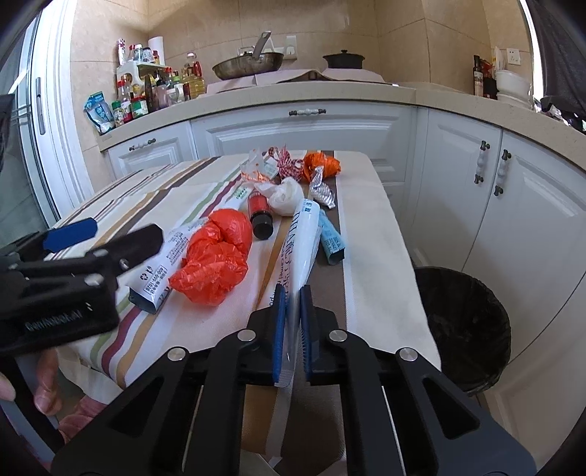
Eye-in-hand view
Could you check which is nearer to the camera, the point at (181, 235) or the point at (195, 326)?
point at (195, 326)
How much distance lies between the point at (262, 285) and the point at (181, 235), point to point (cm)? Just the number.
9.2
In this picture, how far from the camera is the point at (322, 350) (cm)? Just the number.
7.5
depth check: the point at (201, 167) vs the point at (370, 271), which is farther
point at (201, 167)
